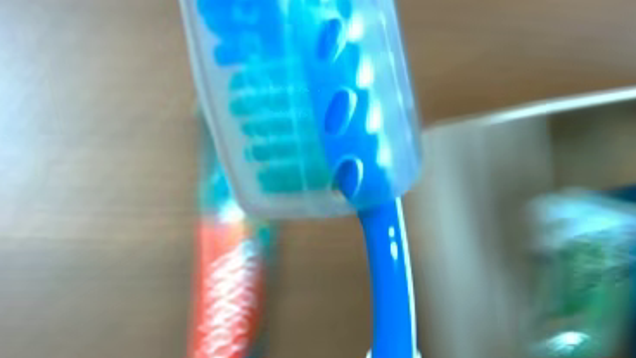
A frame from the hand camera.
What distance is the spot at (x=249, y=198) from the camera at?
8.5 cm
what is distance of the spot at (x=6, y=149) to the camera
25.0 cm
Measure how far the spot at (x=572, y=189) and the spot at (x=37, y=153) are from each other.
24.7 cm
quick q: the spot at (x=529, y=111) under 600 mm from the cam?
yes
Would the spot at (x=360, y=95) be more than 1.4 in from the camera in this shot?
yes
